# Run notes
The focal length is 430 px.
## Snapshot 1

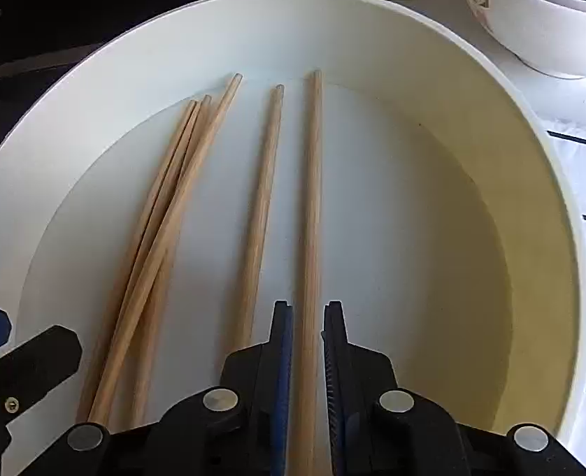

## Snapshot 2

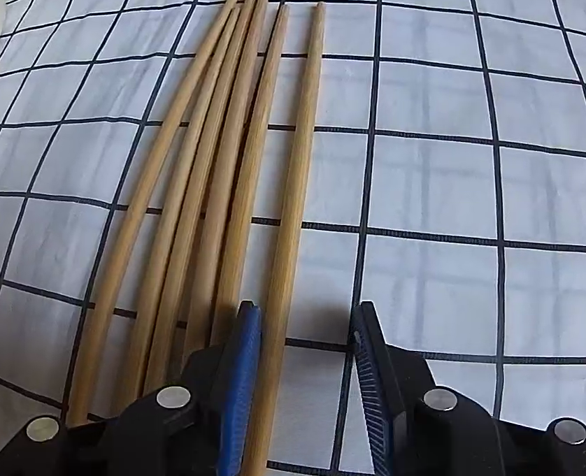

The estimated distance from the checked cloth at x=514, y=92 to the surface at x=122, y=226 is 163 millimetres.
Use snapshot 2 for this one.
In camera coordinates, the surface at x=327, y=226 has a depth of 143 millimetres.
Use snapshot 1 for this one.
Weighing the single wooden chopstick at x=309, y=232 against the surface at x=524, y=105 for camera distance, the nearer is the surface at x=524, y=105.
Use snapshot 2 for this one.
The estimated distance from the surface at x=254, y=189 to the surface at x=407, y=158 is 55 millimetres.
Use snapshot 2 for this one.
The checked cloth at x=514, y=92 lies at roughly 153 millimetres from the camera.
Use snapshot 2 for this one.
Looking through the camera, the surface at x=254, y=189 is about 149 millimetres away.
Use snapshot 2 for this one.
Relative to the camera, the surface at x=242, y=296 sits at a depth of 137 millimetres.
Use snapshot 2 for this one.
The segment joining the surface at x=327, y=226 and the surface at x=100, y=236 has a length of 85 millimetres.
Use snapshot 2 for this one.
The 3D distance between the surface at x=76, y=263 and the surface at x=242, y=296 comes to 67 millimetres.
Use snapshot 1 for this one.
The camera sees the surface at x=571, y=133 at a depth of 179 millimetres.
